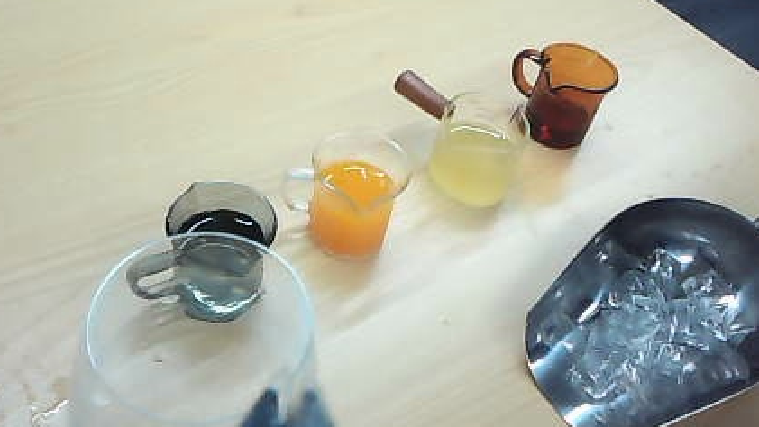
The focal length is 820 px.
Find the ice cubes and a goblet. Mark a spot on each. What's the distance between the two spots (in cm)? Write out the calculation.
Ice cubes: at (649, 319), depth ≈ 47.2 cm
Goblet: at (193, 384), depth ≈ 43.3 cm
Offset in the image plane ≈ 25.5 cm
Depth offset = 47.2 − 43.3 = 3.9 cm
Distance = √(offset in the image plane² + depth offset²) = √(25.5² + 3.9²) = 25.8 cm
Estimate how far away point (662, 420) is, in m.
0.436
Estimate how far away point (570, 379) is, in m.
0.458
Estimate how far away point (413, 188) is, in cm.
56.9
